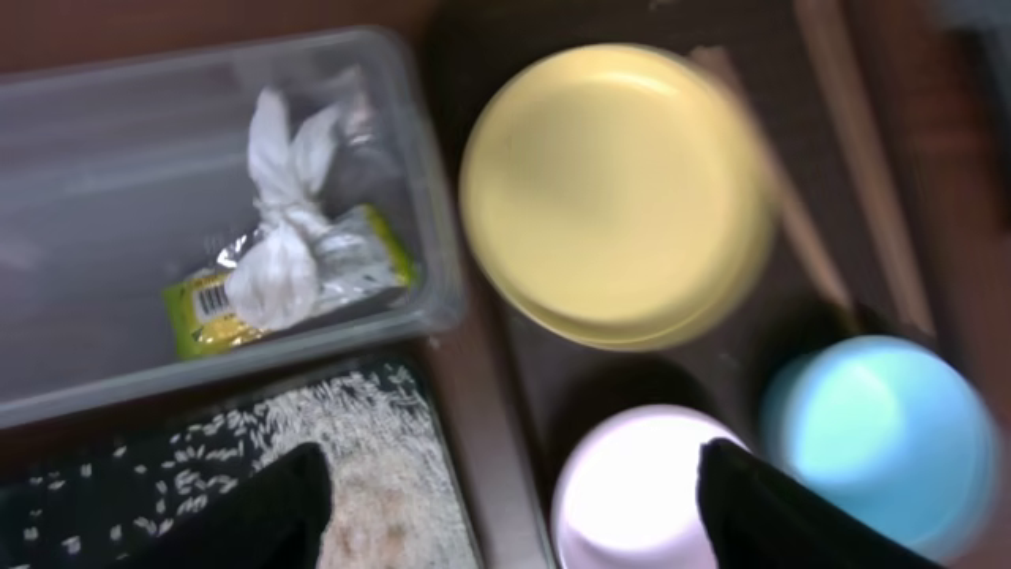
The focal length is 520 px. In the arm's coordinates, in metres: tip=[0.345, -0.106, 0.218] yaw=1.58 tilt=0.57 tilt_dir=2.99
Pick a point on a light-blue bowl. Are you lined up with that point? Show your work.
Light-blue bowl: at (879, 433)
Going straight down, the gripper lands at: (470, 380)
Gap right in the image ≈ 0.263 m
Gap up in the image ≈ -0.033 m
Image right, in the arm's axes = (cos(yaw), sin(yaw)) = (cos(1.58), sin(1.58)) = (-0.009, 1.000)
Image up, in the arm's axes = (-sin(yaw), cos(yaw)) = (-1.000, -0.009)
Move = gap right · image right + gap up · image up = 0.263 · (-0.009, 1.000) + (-0.033) · (-1.000, -0.009) = (0.031, 0.263) m
Goal = tip + move = (0.345, -0.106) + (0.031, 0.263) = (0.376, 0.157) m
Length of the move = √(0.031² + 0.263²) = 0.265 m
Lined up (within 0.02 m)? 0.265 ≥ 0.02, so no
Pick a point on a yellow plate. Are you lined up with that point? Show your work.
Yellow plate: at (616, 198)
Going straight down, the gripper lands at: (470, 380)
Gap right in the image ≈ 0.091 m
Gap up in the image ≈ 0.115 m
Image right, in the arm's axes = (cos(yaw), sin(yaw)) = (cos(1.58), sin(1.58)) = (-0.009, 1.000)
Image up, in the arm's axes = (-sin(yaw), cos(yaw)) = (-1.000, -0.009)
Move = gap right · image right + gap up · image up = 0.091 · (-0.009, 1.000) + 0.115 · (-1.000, -0.009) = (-0.116, 0.090) m
Goal = tip + move = (0.345, -0.106) + (-0.116, 0.090) = (0.229, -0.016) m
Length of the move = √((-0.116)² + 0.090²) = 0.147 m
Lined up (within 0.02 m)? 0.147 ≥ 0.02, so no
